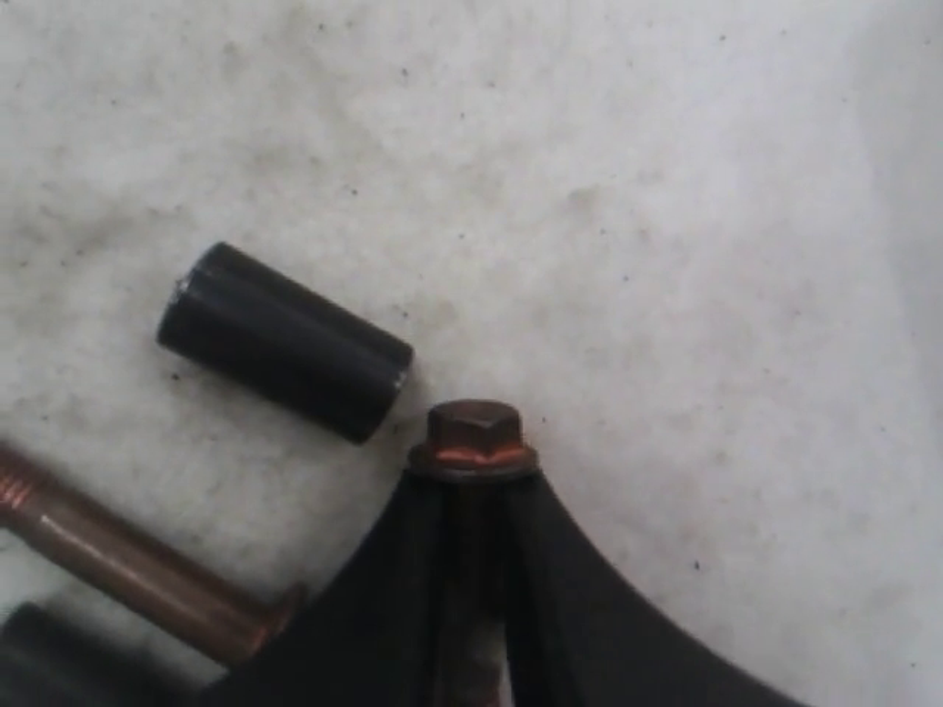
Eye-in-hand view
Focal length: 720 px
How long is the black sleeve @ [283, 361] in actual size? 1.3 inches
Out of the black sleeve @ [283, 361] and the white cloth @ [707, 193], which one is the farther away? The white cloth
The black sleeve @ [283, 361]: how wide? 0.6 inches
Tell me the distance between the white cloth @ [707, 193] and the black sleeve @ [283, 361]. 3.2 inches
